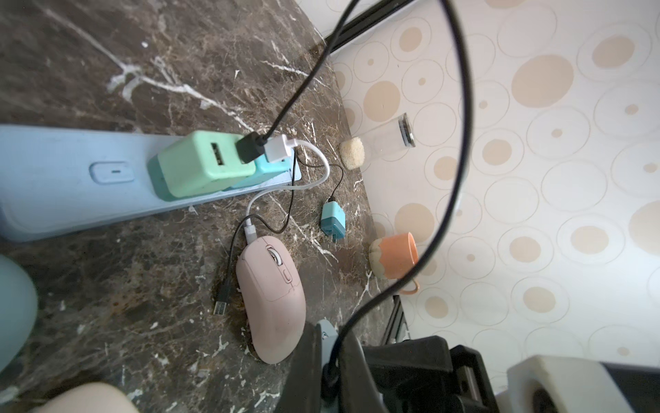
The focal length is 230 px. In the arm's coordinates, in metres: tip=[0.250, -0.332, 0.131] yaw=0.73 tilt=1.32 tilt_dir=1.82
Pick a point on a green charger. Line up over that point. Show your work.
Green charger: at (198, 167)
Spot straight below the gripper: (159, 346)
Error right in the image ≈ -0.047 m, ignoring height (the point only appears right of the landing spot because of the viewpoint)
Error up in the image ≈ 0.072 m
Image right, in the arm's axes = (cos(yaw), sin(yaw)) = (cos(0.73), sin(0.73)) = (0.745, 0.667)
Image up, in the arm's axes = (-sin(yaw), cos(yaw)) = (-0.667, 0.745)
Move = error right × image right + error up × image up = -0.047 × (0.745, 0.667) + 0.072 × (-0.667, 0.745) = (-0.083, 0.022) m
Goal = tip + move = (0.250, -0.332) + (-0.083, 0.022) = (0.167, -0.310) m
Distance to move = √((-0.083)² + 0.022²) = 0.086 m
Lined up to begin with (within 0.02 m)? 0.086 ≥ 0.02, so no
